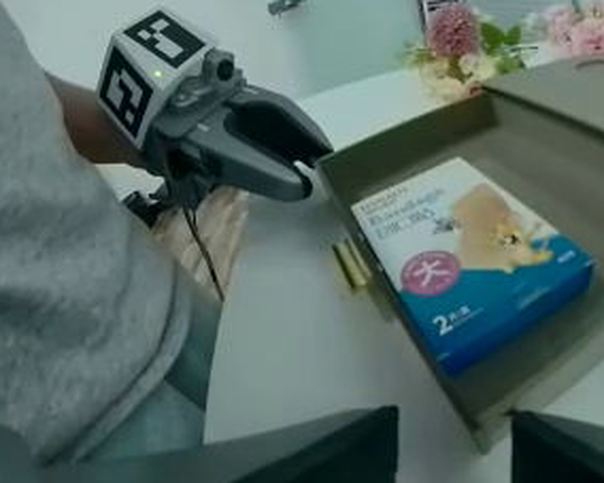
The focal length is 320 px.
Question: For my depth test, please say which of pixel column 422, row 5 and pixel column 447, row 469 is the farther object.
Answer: pixel column 422, row 5

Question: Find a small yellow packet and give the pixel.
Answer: small yellow packet not found

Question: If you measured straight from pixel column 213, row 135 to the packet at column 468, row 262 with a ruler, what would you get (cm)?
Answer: roughly 22 centimeters

